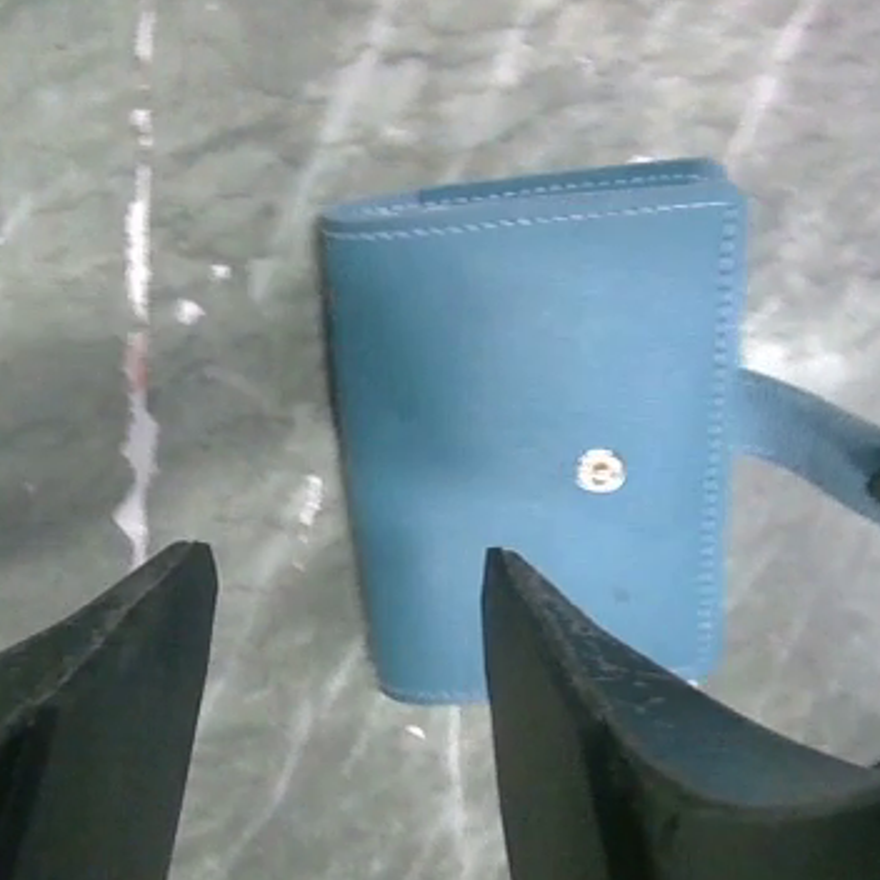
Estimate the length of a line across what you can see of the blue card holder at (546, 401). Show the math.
Real size ≈ 9.4 cm
Opposite edges: (342, 457), (829, 403)
Size in the image = sqrt((829 - 342)^2 + (457 - 403)^2) = 490 px
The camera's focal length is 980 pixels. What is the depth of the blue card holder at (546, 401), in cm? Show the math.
Depth = focal length * real size / size in the image = 980 * 9.4 / 490 = 18.8 cm
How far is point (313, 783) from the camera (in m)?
0.224
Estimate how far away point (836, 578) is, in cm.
33.0
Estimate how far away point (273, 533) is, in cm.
19.6
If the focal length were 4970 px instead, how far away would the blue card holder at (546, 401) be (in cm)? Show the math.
Depth = focal length * real size / size in the image = 4970 * 9.4 / 490 = 95.3 cm
